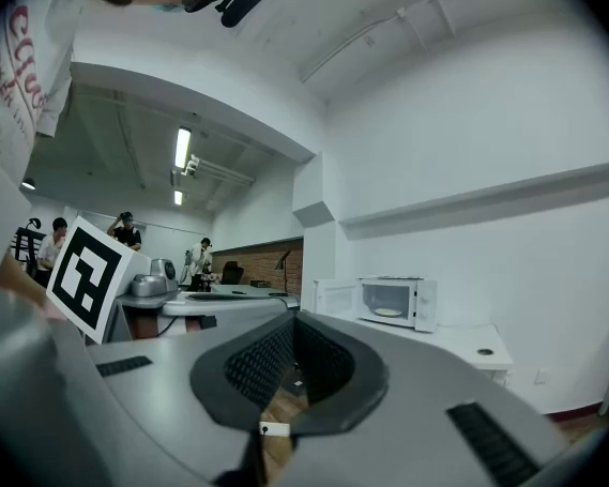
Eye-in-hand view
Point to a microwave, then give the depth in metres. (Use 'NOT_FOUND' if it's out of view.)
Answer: (x=393, y=299), 0.94 metres
